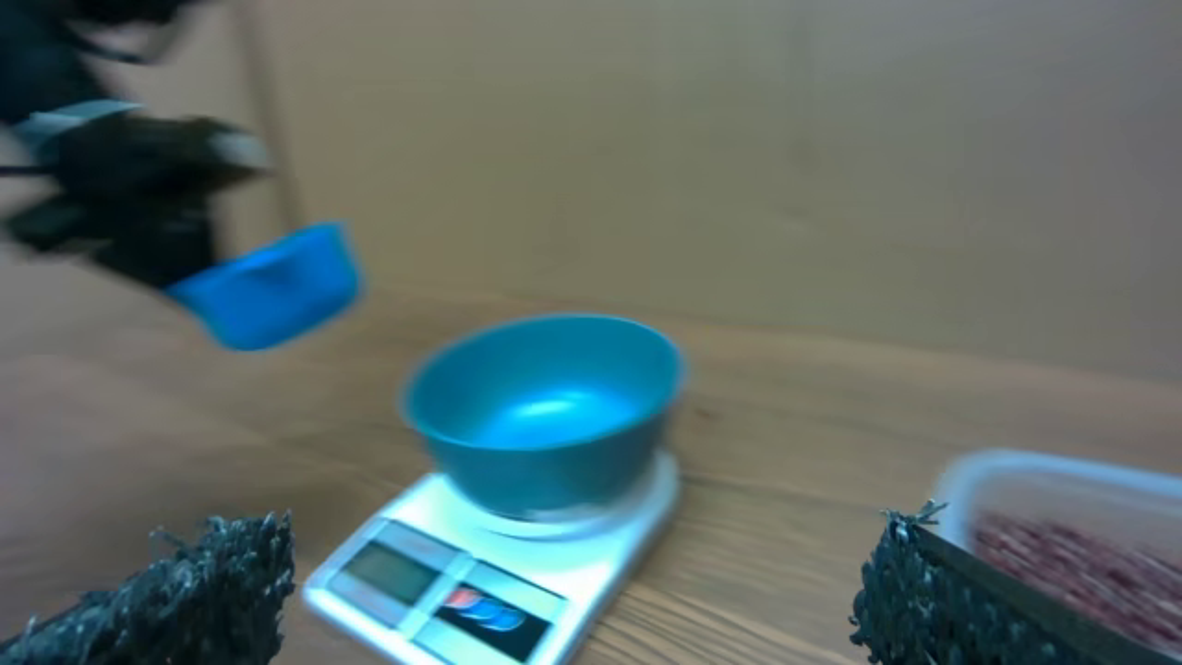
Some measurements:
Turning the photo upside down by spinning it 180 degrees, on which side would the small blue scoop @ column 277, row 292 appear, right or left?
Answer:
right
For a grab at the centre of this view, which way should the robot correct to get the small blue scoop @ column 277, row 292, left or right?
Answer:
left
